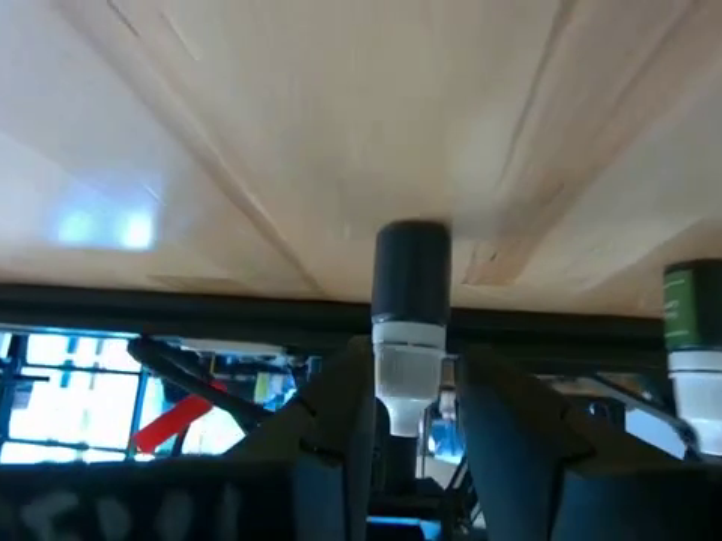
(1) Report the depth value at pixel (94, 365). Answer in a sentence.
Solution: Pixel (94, 365) sits 298.1 cm from the camera.
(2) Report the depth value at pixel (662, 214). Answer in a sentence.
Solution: Pixel (662, 214) sits 9.9 cm from the camera.
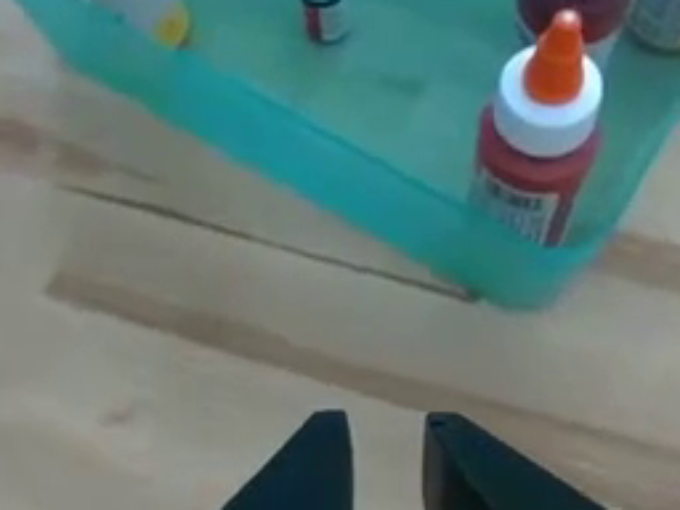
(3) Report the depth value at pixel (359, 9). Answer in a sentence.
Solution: Pixel (359, 9) sits 37.0 cm from the camera.
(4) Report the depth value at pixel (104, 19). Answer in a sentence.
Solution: Pixel (104, 19) sits 30.3 cm from the camera.
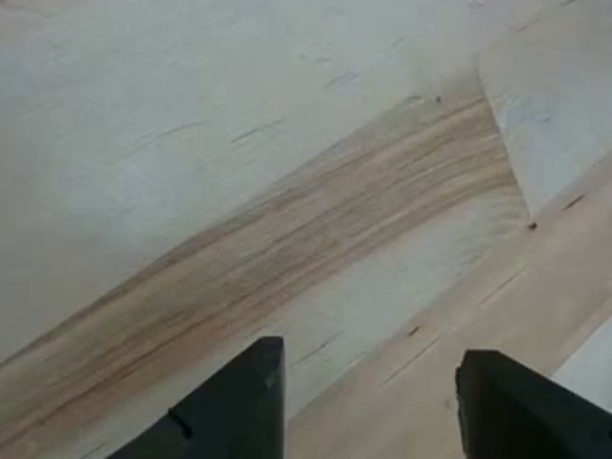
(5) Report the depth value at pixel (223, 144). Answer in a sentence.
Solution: Pixel (223, 144) sits 11.5 cm from the camera.
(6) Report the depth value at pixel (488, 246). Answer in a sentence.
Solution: Pixel (488, 246) sits 14.8 cm from the camera.
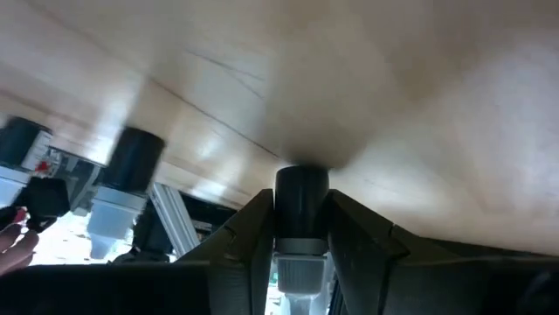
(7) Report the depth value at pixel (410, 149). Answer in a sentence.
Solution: Pixel (410, 149) sits 6.7 cm from the camera.
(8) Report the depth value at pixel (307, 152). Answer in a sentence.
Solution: Pixel (307, 152) sits 8.8 cm from the camera.
